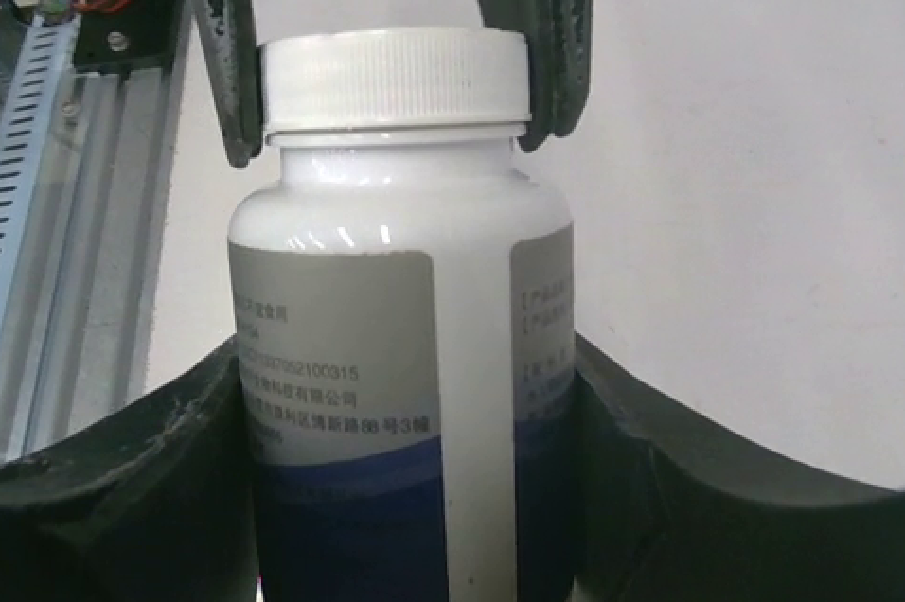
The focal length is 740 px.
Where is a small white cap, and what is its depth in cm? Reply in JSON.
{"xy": [400, 76], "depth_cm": 8.7}
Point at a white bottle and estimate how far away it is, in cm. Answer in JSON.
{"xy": [404, 265], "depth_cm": 8.6}
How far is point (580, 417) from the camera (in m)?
0.10
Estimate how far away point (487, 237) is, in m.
0.09
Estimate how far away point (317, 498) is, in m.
0.09
